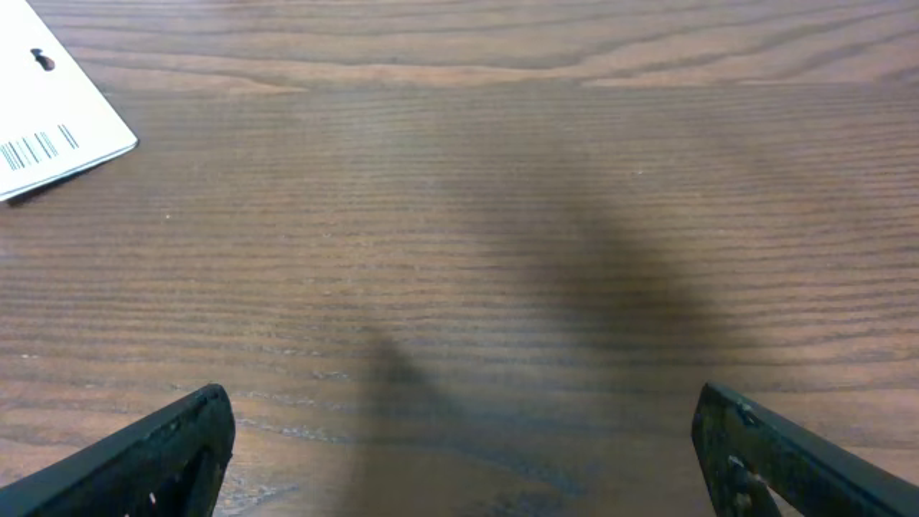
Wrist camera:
<question>Is the fingertip distance to the white card shorter than 40 centimeters?
A) Yes
B) No</question>
<answer>A) Yes</answer>
<question>The barcode is the target. How far do I shift sideways and vertically to align?
A) 19.6 centimeters to the right, then 2.9 centimeters up
B) 19.6 centimeters to the left, then 2.9 centimeters down
C) 19.6 centimeters to the left, then 2.9 centimeters up
D) 19.6 centimeters to the right, then 2.9 centimeters down</question>
<answer>C) 19.6 centimeters to the left, then 2.9 centimeters up</answer>
<question>How far is the barcode from me, looking through this camera?
A) 43.4 centimeters
B) 21.7 centimeters</question>
<answer>B) 21.7 centimeters</answer>
